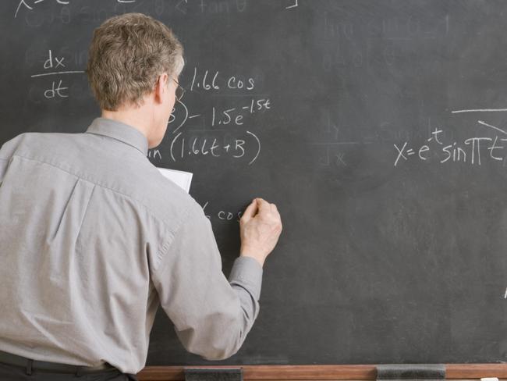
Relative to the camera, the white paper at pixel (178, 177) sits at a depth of 6ft.
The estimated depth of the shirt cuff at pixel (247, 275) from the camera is 5ft.
